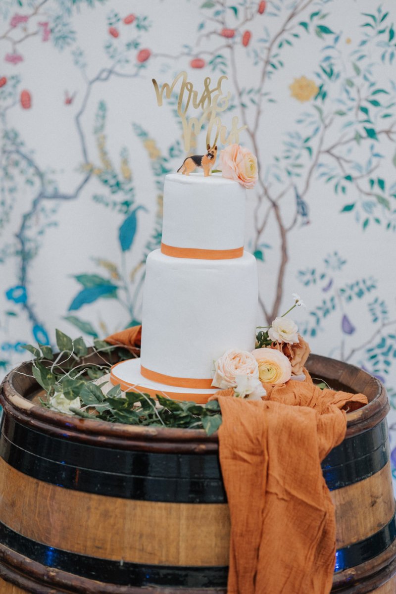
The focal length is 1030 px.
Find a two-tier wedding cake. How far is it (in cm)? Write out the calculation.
Pixel: (194, 291)
Edge pixels: (173, 396), (219, 175)
Size in the image = sqrt((219 - 173)^2 + (396 - 175)^2) = 226 px
True size: about 34.3 cm
Depth = focal length * true size / size in the image = 1030 * 34.3 / 226 = 156.3 cm
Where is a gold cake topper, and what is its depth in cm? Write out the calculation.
Pixel: (207, 107)
Edge pixels: (154, 78), (238, 142)
Size in the image = sqrt((238 - 154)^2 + (142 - 78)^2) = 106 px
True size: about 16.7 cm
Depth = focal length * true size / size in the image = 1030 * 16.7 / 106 = 162.3 cm
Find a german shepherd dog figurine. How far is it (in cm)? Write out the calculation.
Pixel: (200, 162)
Edge pixels: (177, 172), (217, 154)
Size in the image = sqrt((217 - 177)^2 + (172 - 154)^2) = 44 px
True size: about 6.7 cm
Depth = focal length * true size / size in the image = 1030 * 6.7 / 44 = 156.8 cm
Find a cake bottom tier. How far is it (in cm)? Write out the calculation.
Pixel: (195, 315)
Edge pixels: (151, 379), (245, 253)
Size in the image = sqrt((245 - 151)^2 + (379 - 253)^2) = 157 px
True size: about 23.9 cm
Depth = focal length * true size / size in the image = 1030 * 23.9 / 157 = 156.8 cm
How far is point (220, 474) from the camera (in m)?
1.346
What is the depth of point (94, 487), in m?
1.361
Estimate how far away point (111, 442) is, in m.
1.350
